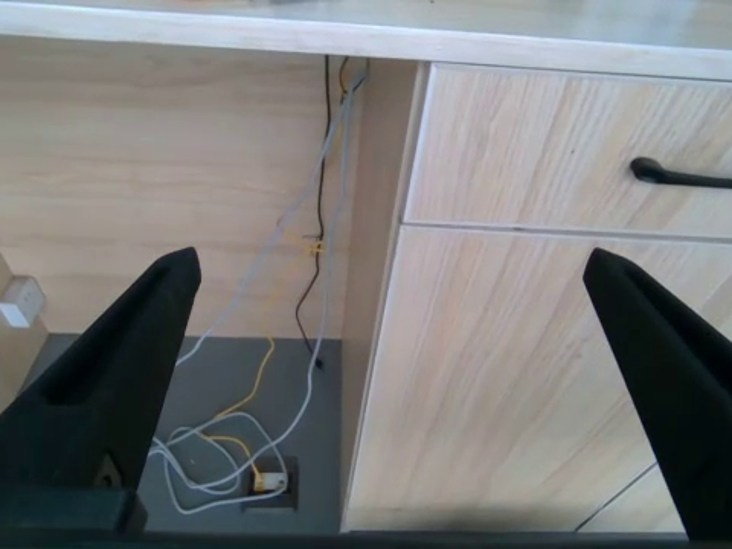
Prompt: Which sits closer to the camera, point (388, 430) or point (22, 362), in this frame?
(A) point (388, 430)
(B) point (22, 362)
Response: (A) point (388, 430)

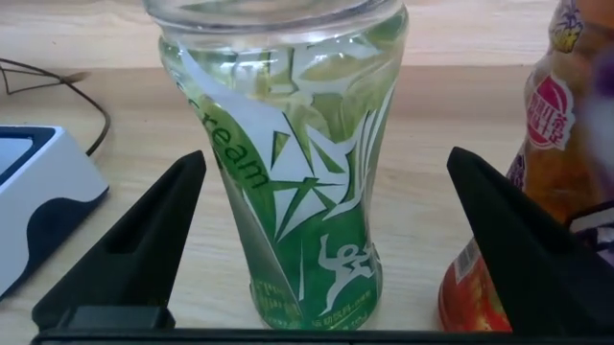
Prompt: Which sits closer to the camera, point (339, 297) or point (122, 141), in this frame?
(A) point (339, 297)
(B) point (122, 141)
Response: (A) point (339, 297)

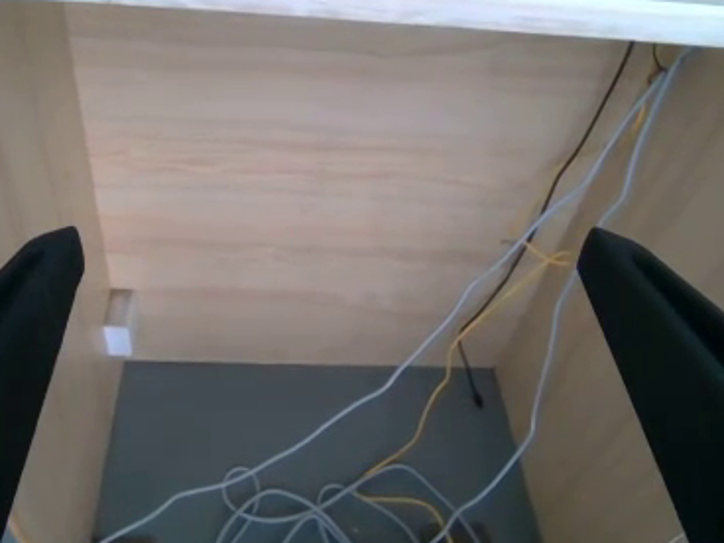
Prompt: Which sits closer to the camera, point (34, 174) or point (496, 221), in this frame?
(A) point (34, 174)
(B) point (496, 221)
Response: (A) point (34, 174)

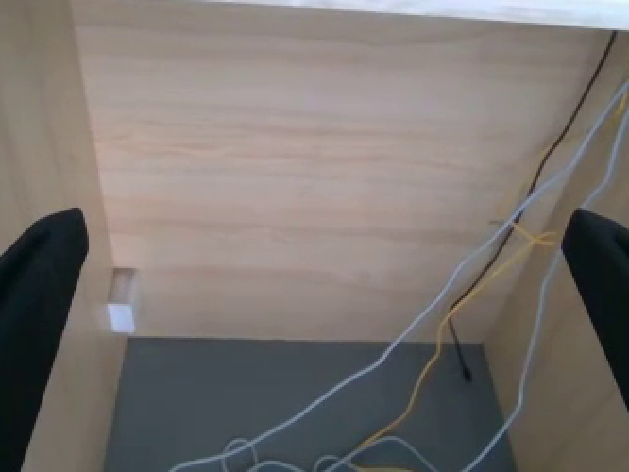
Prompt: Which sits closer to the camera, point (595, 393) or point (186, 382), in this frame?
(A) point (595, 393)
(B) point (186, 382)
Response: (A) point (595, 393)

